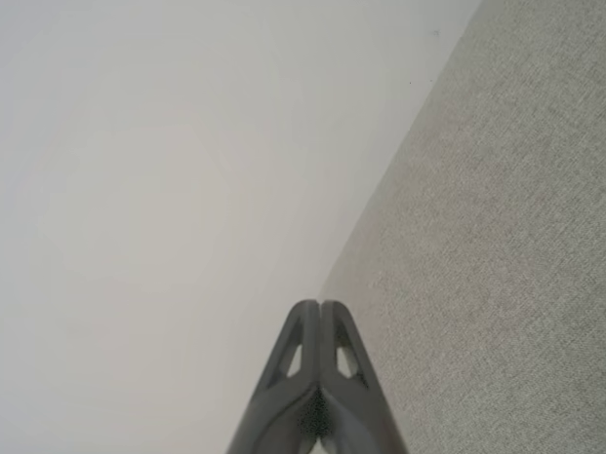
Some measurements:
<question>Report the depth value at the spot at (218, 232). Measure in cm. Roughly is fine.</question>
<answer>Estimated at 56 centimeters.</answer>
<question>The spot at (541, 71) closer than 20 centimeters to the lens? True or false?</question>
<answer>False</answer>
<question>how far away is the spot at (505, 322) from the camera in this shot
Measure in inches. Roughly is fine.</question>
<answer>It's roughly 9 inches from the lens.</answer>
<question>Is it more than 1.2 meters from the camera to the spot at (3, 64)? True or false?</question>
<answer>False</answer>
